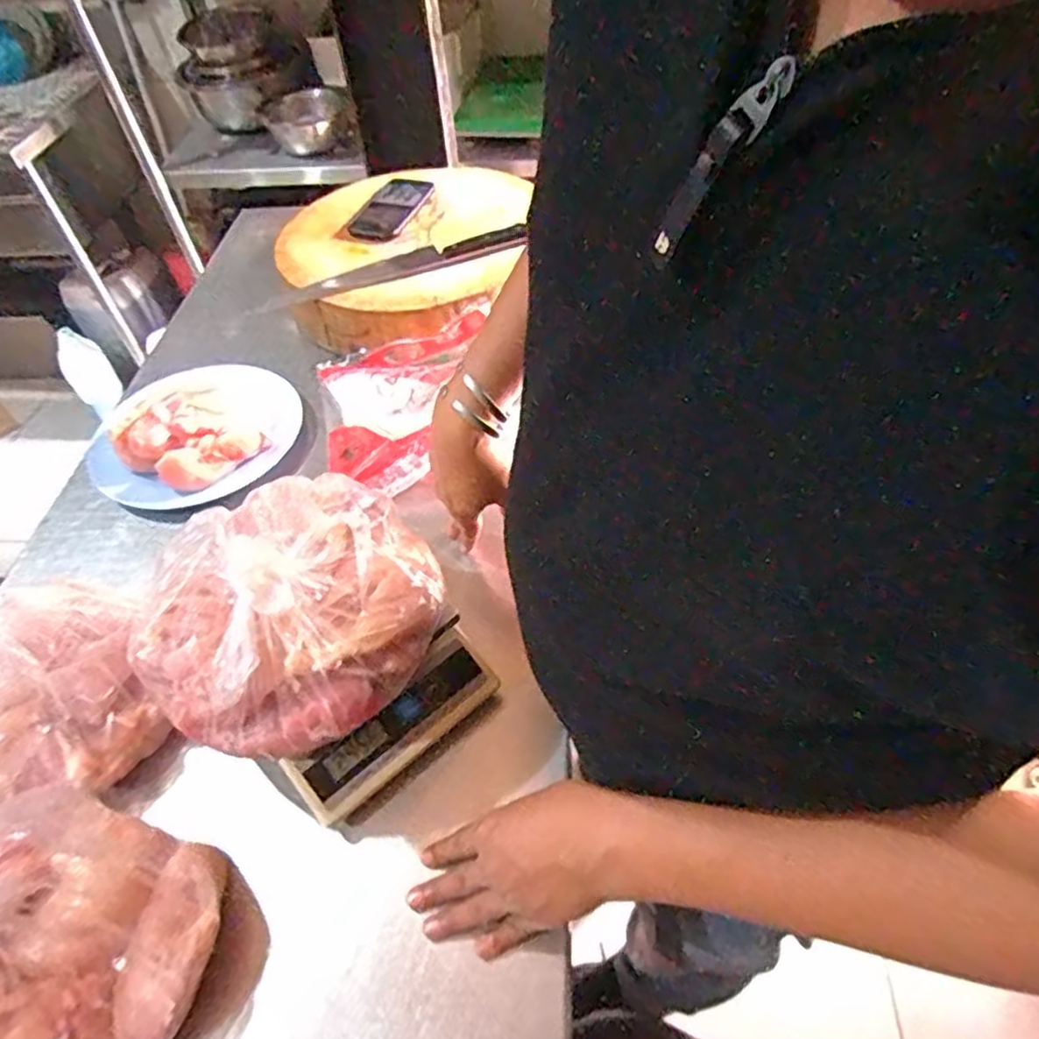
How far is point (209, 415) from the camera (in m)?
0.770
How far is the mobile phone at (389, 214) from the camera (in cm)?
99.5
